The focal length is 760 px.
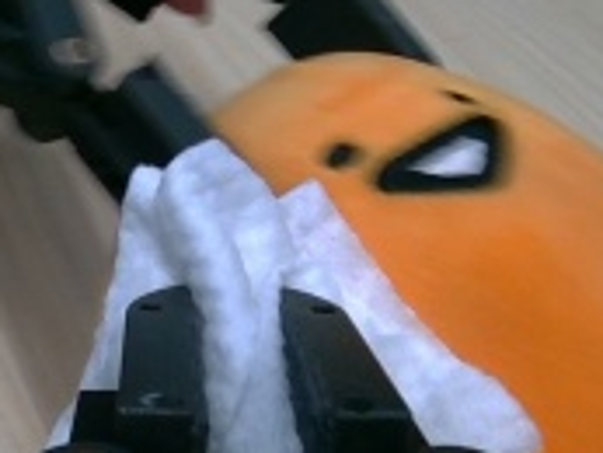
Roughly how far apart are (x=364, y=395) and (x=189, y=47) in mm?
259

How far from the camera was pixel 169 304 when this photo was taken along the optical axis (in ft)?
0.302

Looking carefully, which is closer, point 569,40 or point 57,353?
point 57,353

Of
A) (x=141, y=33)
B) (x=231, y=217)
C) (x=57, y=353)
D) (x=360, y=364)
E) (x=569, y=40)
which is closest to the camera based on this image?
(x=360, y=364)

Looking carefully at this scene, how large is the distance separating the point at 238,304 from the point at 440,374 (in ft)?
0.083

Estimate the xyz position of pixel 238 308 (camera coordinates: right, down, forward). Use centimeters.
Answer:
(-0.8, 1.0, 9.3)

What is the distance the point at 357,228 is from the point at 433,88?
38 mm

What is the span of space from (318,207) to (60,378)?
0.363 ft

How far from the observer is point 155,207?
105 mm

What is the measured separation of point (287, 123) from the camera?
129mm

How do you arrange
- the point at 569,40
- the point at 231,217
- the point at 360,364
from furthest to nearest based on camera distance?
1. the point at 569,40
2. the point at 231,217
3. the point at 360,364

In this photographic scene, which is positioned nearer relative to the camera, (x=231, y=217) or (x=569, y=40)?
(x=231, y=217)

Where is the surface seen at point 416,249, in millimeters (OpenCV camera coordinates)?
(15, 3, 104)

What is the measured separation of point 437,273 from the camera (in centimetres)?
10.2

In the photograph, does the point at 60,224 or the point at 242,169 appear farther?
the point at 60,224

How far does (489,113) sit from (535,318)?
1.35 inches

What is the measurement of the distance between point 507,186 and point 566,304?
2.2 centimetres

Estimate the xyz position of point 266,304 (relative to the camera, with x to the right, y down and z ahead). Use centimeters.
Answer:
(-0.5, 1.0, 9.6)

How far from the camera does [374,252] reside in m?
0.105

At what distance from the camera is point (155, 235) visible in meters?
0.106

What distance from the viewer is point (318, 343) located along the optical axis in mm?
85

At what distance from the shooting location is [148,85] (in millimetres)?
124

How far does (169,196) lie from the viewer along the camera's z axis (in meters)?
0.101
